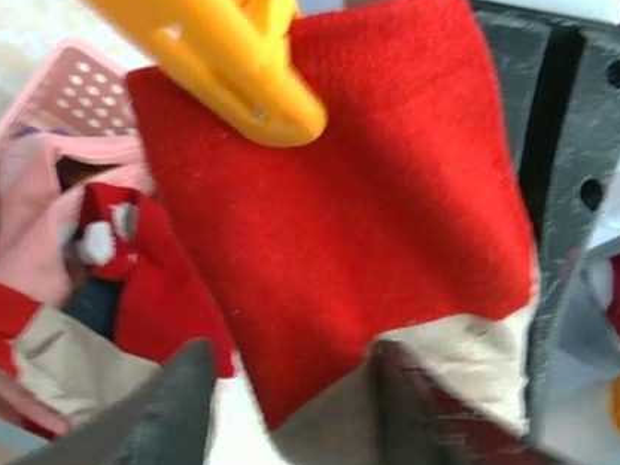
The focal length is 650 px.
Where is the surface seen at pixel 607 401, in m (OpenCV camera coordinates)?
(0.411, 0.235, 0.885)

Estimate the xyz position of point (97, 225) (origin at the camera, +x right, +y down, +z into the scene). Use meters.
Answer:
(-0.142, -0.004, 0.427)

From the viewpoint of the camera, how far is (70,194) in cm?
43.9

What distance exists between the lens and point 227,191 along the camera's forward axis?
12.2cm

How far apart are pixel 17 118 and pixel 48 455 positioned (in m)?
0.432

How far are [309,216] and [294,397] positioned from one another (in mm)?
39

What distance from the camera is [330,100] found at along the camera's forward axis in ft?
0.398

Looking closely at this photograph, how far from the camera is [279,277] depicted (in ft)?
0.423

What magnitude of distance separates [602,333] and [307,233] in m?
0.942

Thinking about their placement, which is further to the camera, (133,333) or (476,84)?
(133,333)

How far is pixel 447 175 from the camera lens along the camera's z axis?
12.7cm

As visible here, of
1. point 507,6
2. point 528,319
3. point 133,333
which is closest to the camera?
point 528,319

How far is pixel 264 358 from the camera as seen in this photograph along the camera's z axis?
0.133m

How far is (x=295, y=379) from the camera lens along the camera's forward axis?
13.5 cm

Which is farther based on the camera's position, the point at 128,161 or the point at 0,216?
the point at 128,161

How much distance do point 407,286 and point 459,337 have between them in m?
0.018

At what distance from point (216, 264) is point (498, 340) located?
0.067 m

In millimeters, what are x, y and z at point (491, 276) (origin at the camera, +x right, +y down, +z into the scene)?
(38, 9, 137)

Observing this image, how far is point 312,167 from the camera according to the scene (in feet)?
0.417

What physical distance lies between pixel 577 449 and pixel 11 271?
2.301 feet

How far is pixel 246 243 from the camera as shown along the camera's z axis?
0.125 metres

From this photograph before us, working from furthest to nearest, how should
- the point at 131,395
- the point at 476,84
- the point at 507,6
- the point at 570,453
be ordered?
the point at 570,453 > the point at 507,6 > the point at 476,84 > the point at 131,395

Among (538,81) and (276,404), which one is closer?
(276,404)
